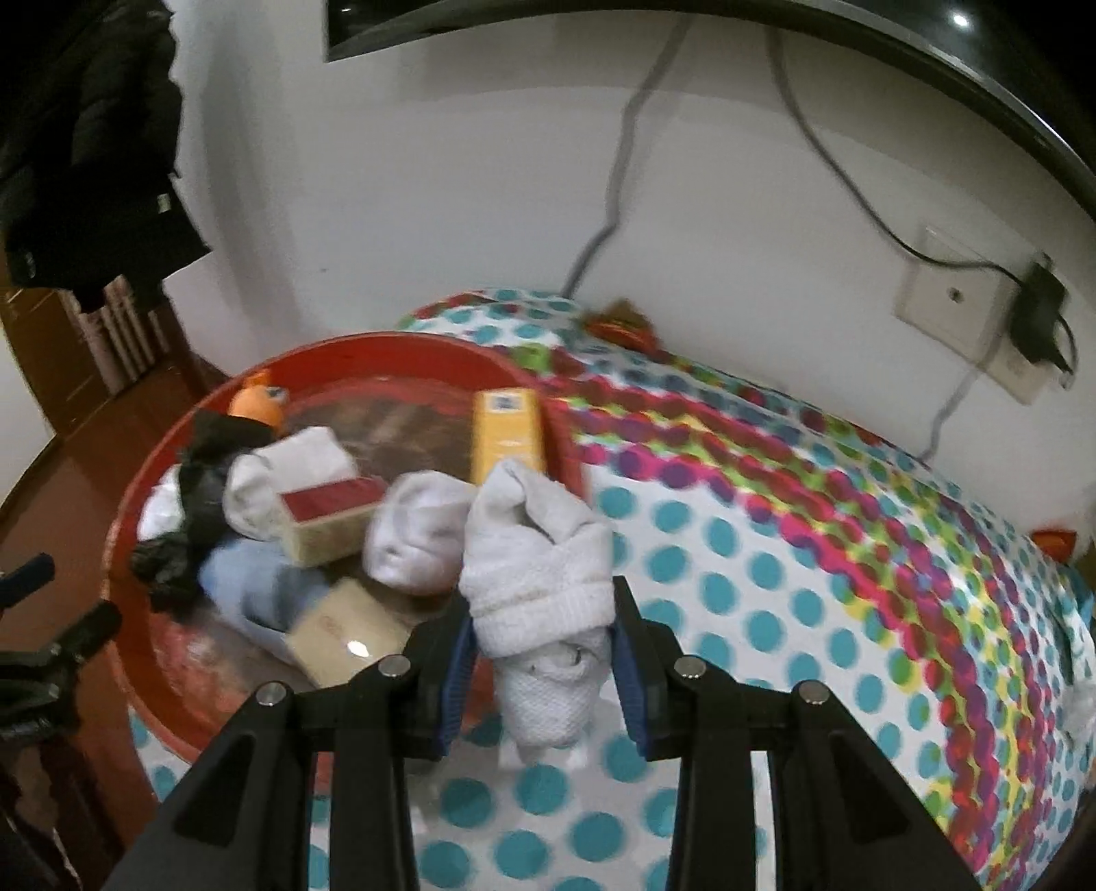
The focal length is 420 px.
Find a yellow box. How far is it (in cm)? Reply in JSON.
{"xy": [507, 416], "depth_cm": 22.2}
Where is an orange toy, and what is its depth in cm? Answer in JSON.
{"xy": [257, 400], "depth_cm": 24.5}
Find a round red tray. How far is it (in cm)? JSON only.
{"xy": [314, 360], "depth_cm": 31.3}
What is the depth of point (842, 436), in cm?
29.2
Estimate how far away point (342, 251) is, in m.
0.515
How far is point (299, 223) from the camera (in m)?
0.518
